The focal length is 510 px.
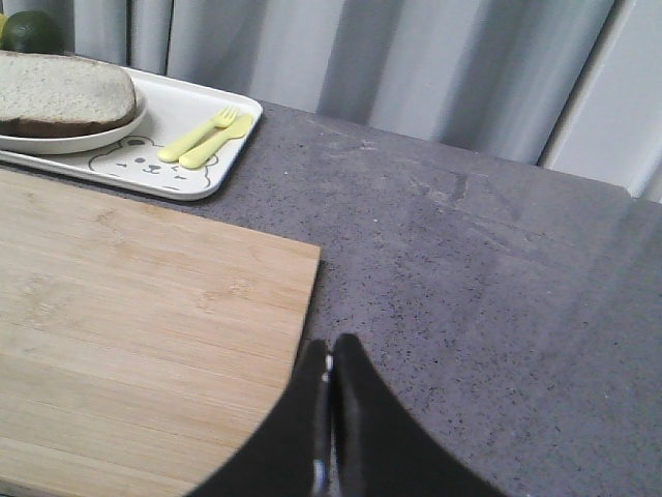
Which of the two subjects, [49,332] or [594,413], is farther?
[594,413]

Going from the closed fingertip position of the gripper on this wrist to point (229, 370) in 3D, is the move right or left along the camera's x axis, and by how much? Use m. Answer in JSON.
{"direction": "left", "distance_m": 0.062}

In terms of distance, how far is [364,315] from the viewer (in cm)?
39.4

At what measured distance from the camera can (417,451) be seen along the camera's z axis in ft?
0.229

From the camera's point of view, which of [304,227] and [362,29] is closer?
[304,227]

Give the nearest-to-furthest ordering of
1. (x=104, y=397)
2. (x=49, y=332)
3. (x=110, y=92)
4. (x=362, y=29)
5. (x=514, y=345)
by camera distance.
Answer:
(x=104, y=397) < (x=49, y=332) < (x=514, y=345) < (x=110, y=92) < (x=362, y=29)

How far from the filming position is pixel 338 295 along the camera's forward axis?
16.00 inches

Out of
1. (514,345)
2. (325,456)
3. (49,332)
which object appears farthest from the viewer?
(514,345)

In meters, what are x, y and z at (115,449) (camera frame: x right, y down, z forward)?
(-0.106, 0.106, 0.256)

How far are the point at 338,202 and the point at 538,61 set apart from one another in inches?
13.46

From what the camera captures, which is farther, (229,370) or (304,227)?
(304,227)

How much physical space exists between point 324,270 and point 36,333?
213mm

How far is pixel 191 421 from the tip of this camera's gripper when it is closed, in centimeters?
18.9

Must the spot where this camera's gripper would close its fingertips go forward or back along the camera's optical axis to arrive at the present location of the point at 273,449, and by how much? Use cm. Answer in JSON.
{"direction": "back", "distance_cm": 4.5}

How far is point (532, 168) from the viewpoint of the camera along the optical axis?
70.7cm

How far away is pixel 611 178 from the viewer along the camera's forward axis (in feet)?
2.315

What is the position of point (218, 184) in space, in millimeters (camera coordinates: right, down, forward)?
(-104, -49, 485)

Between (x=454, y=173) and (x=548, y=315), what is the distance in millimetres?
253

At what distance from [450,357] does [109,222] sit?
28.0cm

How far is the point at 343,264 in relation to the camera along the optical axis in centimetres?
44.2

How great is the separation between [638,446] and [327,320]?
0.740ft

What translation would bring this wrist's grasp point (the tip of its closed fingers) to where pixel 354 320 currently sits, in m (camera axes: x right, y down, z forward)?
(0.017, 0.032, 0.271)

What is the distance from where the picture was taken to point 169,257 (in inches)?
14.93

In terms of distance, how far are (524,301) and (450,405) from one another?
0.154m

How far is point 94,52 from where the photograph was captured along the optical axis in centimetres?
71.9

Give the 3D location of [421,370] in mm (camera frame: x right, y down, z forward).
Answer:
(66, 94, 361)

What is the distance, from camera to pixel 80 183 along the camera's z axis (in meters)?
0.461
